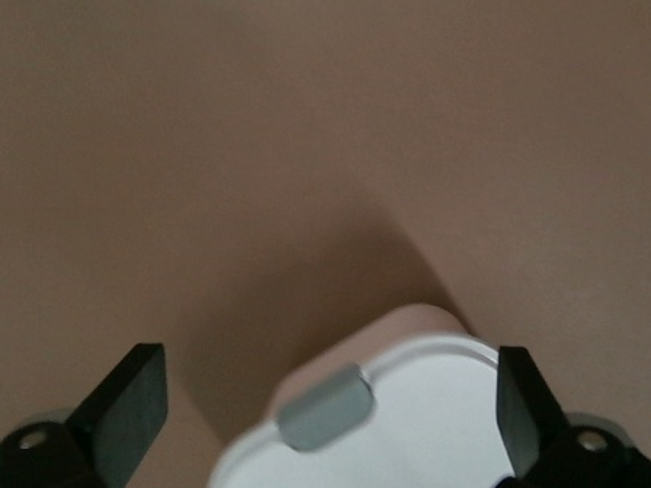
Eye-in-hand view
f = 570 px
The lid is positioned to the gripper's right.
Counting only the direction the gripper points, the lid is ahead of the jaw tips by 19 centimetres.
